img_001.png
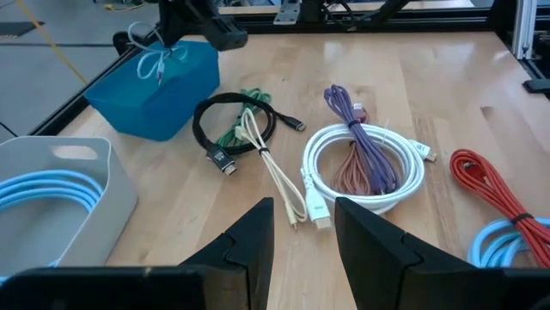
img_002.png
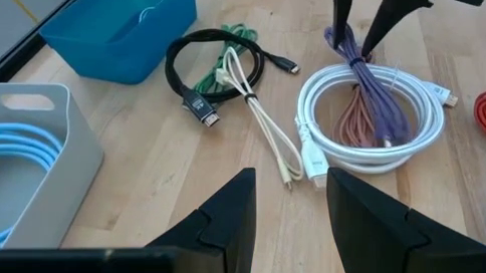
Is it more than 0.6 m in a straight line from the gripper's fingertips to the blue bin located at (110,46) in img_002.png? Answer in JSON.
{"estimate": false}
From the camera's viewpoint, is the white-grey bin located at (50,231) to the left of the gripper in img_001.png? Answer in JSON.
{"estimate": true}
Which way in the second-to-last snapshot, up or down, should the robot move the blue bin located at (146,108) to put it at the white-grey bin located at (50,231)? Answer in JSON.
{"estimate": "down"}
